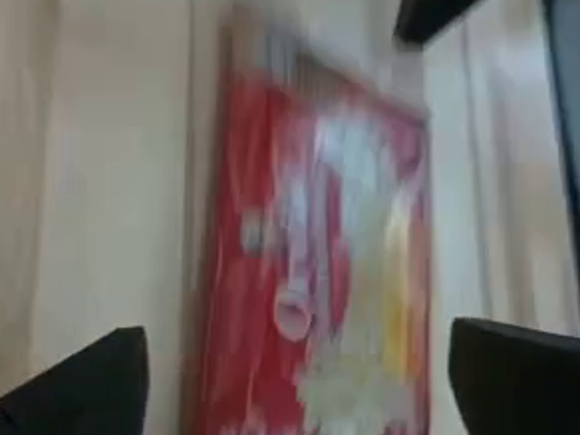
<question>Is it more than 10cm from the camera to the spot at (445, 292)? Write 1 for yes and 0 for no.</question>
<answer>1</answer>
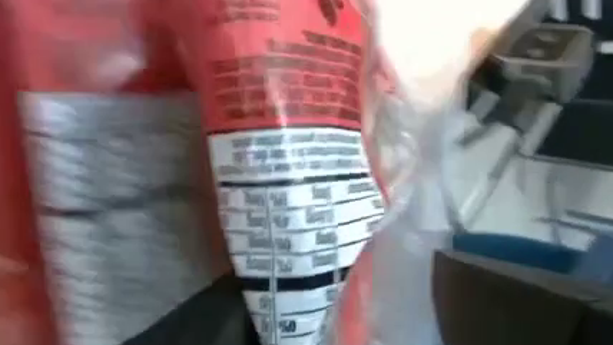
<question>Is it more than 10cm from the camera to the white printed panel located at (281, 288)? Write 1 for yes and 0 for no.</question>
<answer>0</answer>
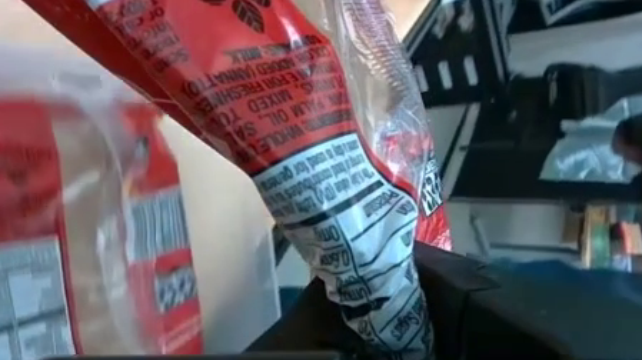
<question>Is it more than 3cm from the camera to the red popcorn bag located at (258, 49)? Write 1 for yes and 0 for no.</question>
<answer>1</answer>
